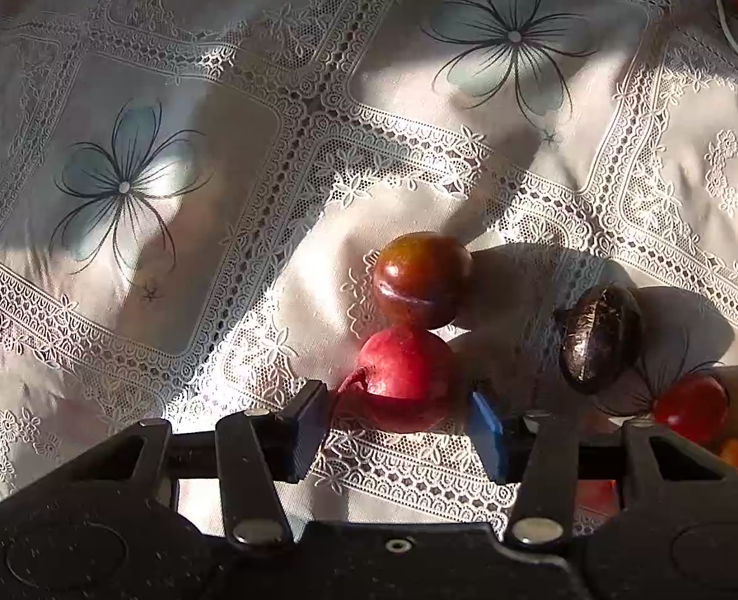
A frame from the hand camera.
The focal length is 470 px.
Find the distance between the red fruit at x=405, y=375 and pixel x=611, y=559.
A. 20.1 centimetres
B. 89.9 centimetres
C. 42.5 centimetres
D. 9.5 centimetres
D. 9.5 centimetres

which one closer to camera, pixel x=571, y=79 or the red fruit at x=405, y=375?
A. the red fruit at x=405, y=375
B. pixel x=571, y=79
A. the red fruit at x=405, y=375

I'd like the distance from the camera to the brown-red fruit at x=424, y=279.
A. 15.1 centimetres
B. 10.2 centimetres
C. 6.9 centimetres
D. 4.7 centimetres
A. 15.1 centimetres

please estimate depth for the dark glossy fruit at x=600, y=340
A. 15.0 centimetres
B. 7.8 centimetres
A. 15.0 centimetres

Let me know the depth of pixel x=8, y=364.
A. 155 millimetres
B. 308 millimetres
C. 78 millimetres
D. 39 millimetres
A. 155 millimetres

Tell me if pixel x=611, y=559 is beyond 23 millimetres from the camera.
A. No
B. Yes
B. Yes

